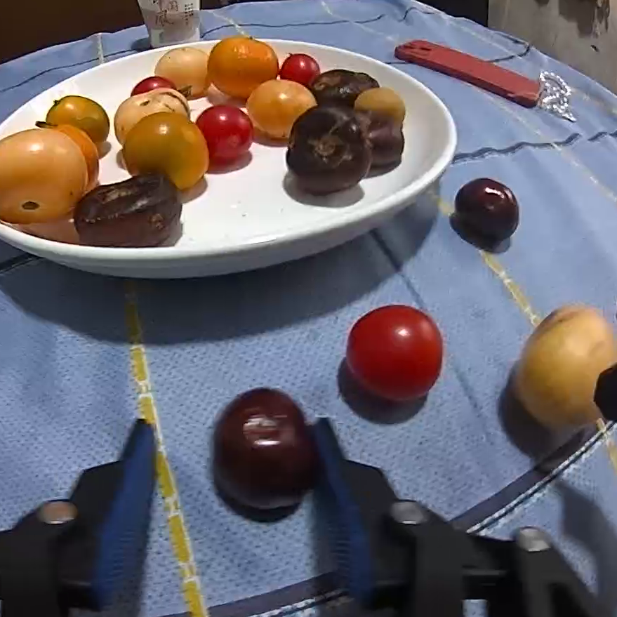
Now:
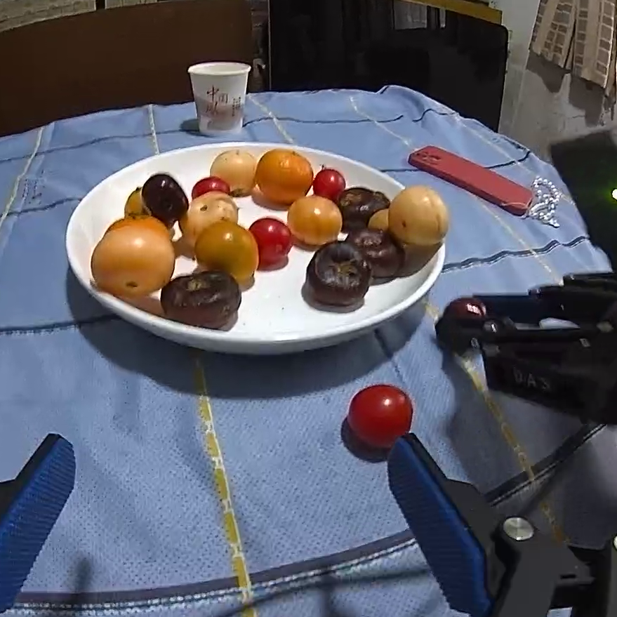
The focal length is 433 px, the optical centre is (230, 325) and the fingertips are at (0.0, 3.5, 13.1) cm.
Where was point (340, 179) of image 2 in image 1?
[313, 64]
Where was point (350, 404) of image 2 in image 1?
[348, 337]
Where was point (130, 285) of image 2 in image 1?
[29, 206]
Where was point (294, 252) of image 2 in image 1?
[258, 147]
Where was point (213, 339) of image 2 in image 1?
[138, 259]
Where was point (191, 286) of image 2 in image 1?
[110, 196]
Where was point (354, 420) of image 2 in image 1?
[355, 361]
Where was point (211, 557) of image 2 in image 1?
[153, 584]
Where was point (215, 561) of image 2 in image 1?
[158, 590]
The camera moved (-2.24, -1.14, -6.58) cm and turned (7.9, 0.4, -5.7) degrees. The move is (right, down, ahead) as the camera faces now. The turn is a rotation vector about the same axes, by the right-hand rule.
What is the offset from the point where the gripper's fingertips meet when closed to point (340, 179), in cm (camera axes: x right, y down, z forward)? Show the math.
In image 1: (313, 64)
Lens distortion: too large to triangulate
Estimated depth ≈ 32.9 cm
Right of the camera ≈ 9.0 cm
Down from the camera ≈ -11.9 cm
From the fingertips = (right, down, depth) − fingertips = (9.0, -11.9, 32.9) − (0.0, 3.5, 13.1) = (9.0, -15.4, 19.8) cm
Is that point where the fingertips would close? no
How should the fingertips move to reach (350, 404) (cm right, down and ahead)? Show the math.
In image 1: (348, 337)
Lens distortion: small
Corrected for the turn = (348, 337) rotated by (-7.9, -0.4, 5.7) degrees = (342, 409)
Disparity in x = 342 − 350 = -8 px, too small to triangulate
Estimated depth ≈ 19.5 cm
Right of the camera ≈ 5.6 cm
Down from the camera ≈ 3.7 cm
From the fingertips = (right, down, depth) − fingertips = (5.6, 3.7, 19.5) − (0.0, 3.5, 13.1) = (5.6, 0.2, 6.4) cm
Is that point where the fingertips would close? no
